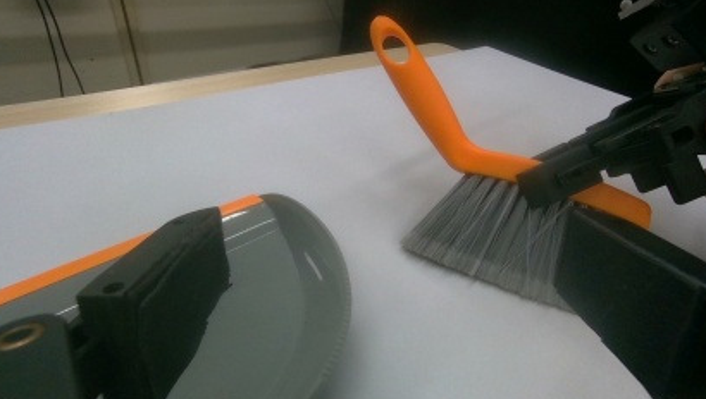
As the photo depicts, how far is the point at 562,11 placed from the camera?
801mm

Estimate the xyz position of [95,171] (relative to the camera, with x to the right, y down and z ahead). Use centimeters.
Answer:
(-18.5, -2.0, 26.7)

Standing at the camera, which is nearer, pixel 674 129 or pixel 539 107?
pixel 674 129

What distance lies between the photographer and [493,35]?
3.345 feet

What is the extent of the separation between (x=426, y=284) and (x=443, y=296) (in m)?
0.01

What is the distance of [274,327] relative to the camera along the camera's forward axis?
0.607 feet

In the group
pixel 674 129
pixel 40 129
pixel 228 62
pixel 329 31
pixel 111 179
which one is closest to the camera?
pixel 674 129

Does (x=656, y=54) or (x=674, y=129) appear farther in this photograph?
(x=656, y=54)

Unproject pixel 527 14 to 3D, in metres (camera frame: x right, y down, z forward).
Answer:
(0.420, -0.445, 0.892)

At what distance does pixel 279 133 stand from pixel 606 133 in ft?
0.81

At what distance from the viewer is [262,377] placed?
165 mm

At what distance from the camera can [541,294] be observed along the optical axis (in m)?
0.22

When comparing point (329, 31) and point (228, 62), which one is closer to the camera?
point (228, 62)

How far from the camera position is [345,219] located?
256 millimetres

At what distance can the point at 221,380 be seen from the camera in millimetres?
161

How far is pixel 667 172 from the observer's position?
0.617 feet

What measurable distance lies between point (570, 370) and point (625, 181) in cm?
23.5

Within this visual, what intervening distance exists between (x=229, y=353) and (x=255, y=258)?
2.30 inches

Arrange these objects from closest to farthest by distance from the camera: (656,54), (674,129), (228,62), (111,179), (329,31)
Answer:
(674,129) < (656,54) < (111,179) < (228,62) < (329,31)

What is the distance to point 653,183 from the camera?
0.666 ft

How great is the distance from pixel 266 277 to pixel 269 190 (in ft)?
0.27

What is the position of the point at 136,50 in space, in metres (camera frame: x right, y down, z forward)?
(-0.739, -0.509, 1.268)

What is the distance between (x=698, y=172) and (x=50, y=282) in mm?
327
